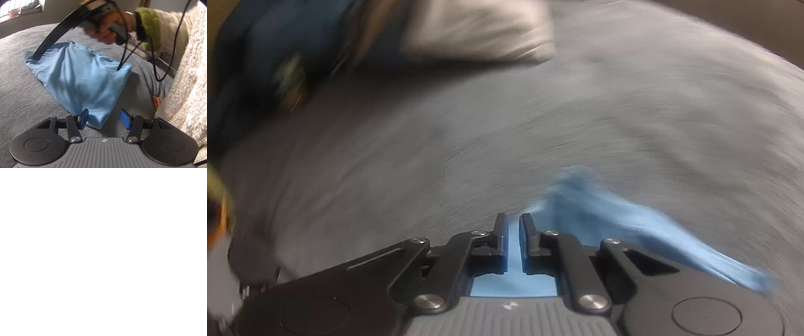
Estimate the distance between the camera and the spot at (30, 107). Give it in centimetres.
13.8cm
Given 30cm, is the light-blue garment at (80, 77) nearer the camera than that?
yes
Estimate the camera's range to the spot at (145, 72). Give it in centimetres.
34.2cm
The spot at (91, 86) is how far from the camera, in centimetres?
20.9cm
